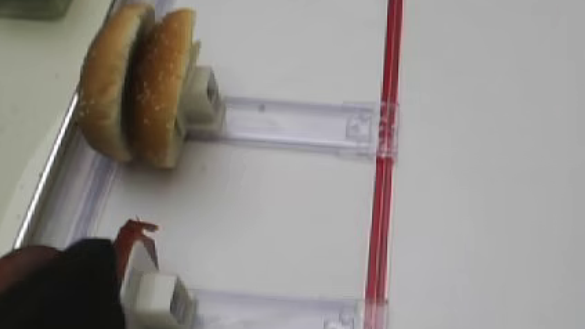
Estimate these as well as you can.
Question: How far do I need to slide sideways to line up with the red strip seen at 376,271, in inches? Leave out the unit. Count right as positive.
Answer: +0.5

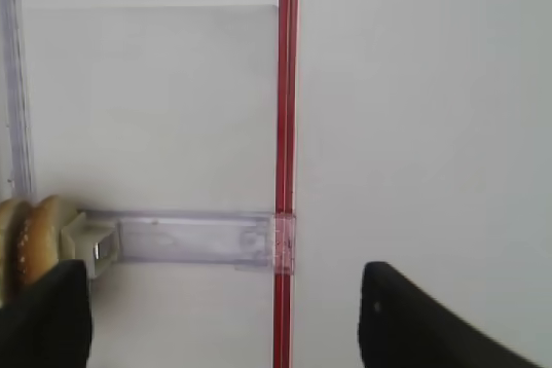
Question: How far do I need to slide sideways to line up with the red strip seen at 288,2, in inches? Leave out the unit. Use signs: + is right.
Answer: +1.4

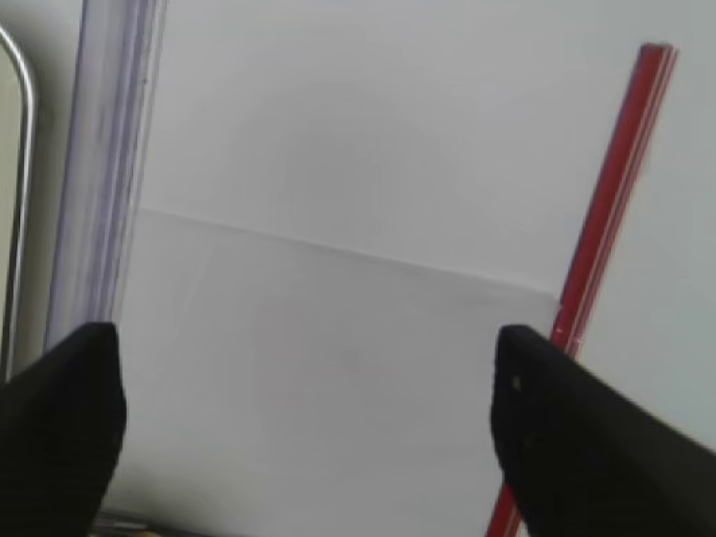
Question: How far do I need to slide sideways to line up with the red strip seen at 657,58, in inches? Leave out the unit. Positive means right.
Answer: +4.4

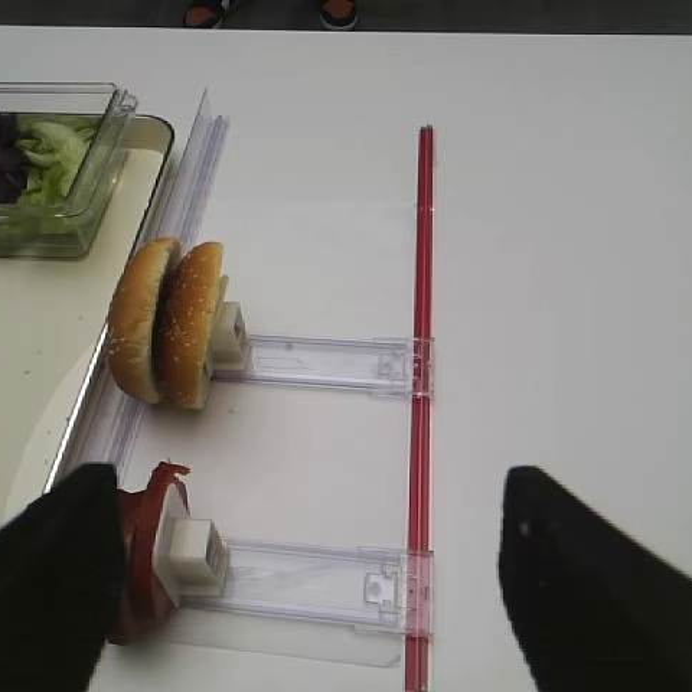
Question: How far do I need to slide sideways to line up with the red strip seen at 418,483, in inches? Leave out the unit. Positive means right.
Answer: +2.2

